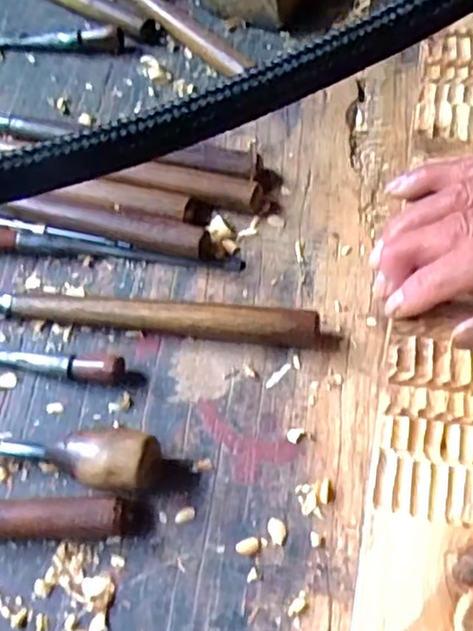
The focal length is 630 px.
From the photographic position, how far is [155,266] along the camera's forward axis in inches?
14.10

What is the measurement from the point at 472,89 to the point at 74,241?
0.809 ft

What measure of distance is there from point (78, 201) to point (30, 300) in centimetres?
6.4

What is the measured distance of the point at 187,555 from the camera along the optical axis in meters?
0.294

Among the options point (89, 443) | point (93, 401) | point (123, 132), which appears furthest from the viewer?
point (123, 132)

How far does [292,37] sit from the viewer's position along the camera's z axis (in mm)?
425

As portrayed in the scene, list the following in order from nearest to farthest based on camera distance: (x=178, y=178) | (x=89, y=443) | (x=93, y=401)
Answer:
(x=89, y=443), (x=93, y=401), (x=178, y=178)

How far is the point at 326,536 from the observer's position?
289 mm

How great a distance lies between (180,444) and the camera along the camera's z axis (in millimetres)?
315

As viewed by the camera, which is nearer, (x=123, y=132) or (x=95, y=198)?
(x=95, y=198)

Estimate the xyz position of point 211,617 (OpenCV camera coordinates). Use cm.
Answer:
(-1.1, 13.0, 28.1)

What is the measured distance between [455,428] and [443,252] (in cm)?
7.9

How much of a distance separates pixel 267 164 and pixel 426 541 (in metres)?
0.229

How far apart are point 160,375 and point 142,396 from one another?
0.014 m

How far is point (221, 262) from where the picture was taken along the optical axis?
35.3 centimetres

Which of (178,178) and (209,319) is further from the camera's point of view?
(178,178)

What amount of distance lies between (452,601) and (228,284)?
0.186 meters

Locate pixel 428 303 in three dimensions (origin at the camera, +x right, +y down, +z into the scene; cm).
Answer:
(8.6, -0.5, 28.1)

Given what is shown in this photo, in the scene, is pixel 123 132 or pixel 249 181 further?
pixel 123 132

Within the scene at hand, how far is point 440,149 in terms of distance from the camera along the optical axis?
338 mm

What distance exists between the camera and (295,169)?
37.8 cm

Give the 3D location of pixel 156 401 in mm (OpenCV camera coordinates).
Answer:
(-40, 43, 325)

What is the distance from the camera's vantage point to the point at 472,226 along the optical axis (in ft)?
0.912
